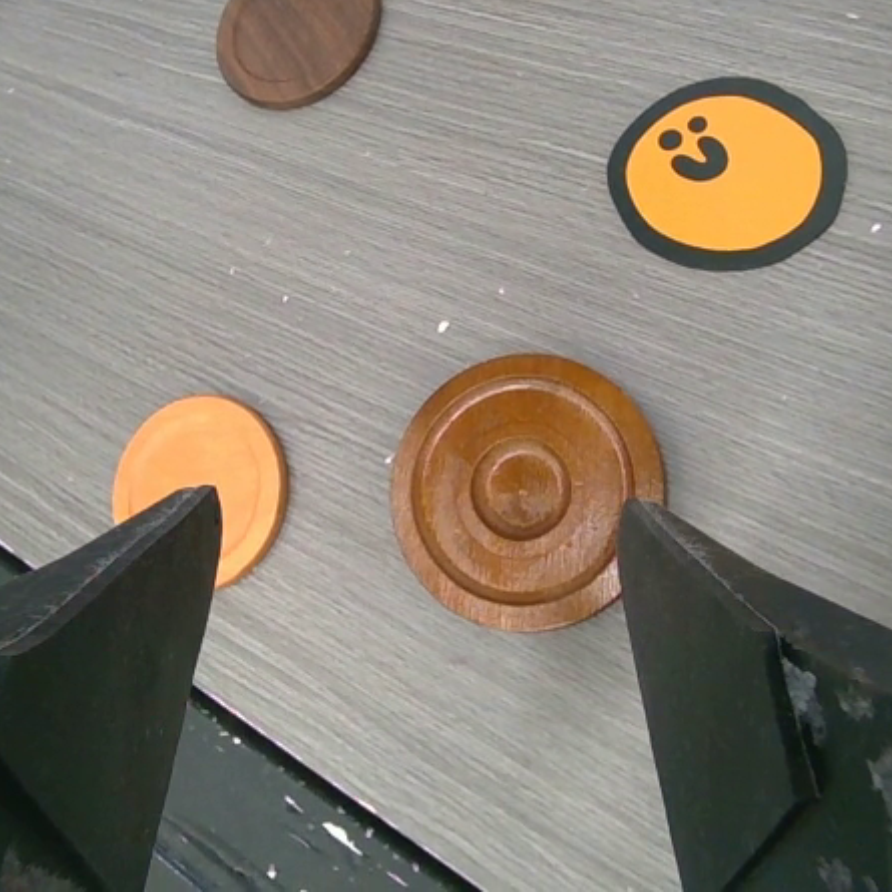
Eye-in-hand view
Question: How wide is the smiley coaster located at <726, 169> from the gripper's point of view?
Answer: Approx. 3.6 inches

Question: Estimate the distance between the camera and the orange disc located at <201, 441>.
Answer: Approx. 15.7 inches

